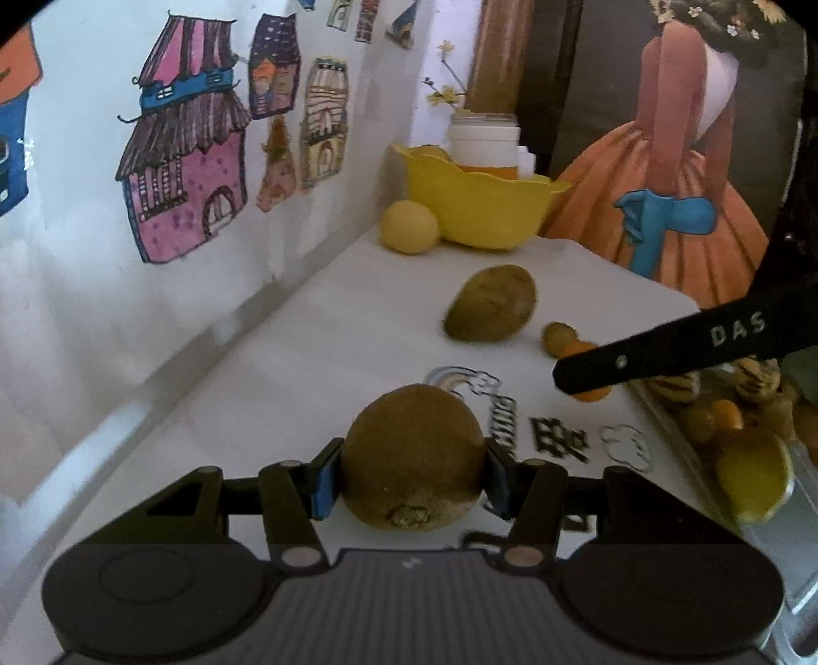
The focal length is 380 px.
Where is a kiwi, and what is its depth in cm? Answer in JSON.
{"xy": [413, 453], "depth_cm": 11.4}
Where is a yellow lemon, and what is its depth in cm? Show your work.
Location: (410, 229)
Edges: (380, 227), (438, 227)
Size in pixels = 438 - 380 = 58 px
Physical size ≈ 6.1 cm
Distance = focal length · physical size / size in pixels = 380 · 6.1 / 58 = 40.0 cm
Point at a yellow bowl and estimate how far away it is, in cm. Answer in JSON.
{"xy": [484, 211], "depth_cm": 38.2}
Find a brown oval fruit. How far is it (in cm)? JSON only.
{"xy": [558, 335], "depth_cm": 26.7}
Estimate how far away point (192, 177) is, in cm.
13.8
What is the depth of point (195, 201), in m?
0.144
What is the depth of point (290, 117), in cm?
19.4
